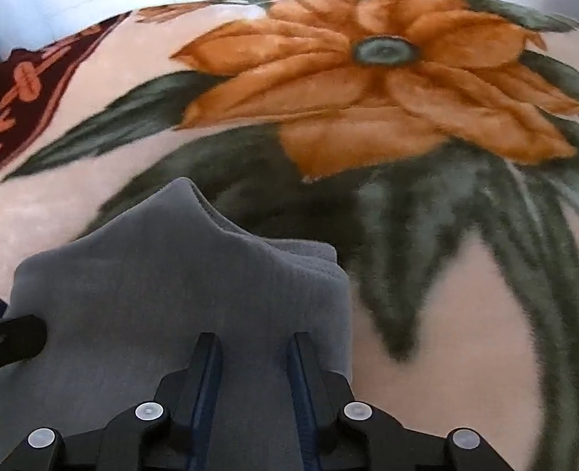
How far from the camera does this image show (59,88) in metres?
0.421

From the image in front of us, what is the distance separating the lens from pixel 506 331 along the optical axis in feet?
0.432

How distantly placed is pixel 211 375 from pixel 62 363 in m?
0.077

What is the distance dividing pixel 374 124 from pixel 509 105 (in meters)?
0.149

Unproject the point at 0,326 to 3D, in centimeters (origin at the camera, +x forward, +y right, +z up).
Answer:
(10.5, -11.4, -3.5)

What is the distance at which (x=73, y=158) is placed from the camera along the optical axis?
0.285 metres

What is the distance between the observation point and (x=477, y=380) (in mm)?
122

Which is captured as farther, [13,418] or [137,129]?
[137,129]

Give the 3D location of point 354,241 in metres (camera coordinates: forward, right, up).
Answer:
(0.173, 0.031, -0.003)

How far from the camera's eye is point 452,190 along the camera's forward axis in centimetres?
19.2

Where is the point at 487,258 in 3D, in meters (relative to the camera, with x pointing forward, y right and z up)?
(0.157, 0.097, -0.010)

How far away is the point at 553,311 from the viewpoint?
0.132 m

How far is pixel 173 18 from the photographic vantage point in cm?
47.4

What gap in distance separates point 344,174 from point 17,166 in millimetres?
341

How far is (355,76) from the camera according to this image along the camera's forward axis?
1.114 ft

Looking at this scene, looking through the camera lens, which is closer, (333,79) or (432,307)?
(432,307)

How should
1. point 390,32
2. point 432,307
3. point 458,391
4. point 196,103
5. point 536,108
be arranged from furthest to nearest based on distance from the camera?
point 390,32 → point 196,103 → point 536,108 → point 432,307 → point 458,391

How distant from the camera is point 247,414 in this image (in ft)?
0.334

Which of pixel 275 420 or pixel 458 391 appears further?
pixel 458 391

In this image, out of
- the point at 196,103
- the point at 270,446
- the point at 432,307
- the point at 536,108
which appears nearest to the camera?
the point at 270,446

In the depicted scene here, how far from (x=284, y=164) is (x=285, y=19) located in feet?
1.050

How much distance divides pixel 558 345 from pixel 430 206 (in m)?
0.099

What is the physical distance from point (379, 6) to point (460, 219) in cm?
39.1
